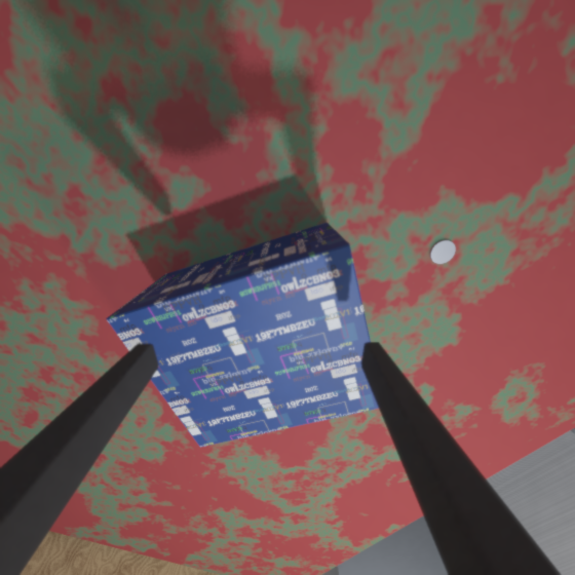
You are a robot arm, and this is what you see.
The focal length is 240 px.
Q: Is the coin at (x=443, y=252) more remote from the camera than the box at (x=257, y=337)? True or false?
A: True
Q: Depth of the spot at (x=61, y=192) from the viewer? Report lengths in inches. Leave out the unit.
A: 6.4
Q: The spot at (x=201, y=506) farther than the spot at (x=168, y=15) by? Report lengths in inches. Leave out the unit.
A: 7.9
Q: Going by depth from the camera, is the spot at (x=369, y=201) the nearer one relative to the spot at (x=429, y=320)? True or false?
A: True
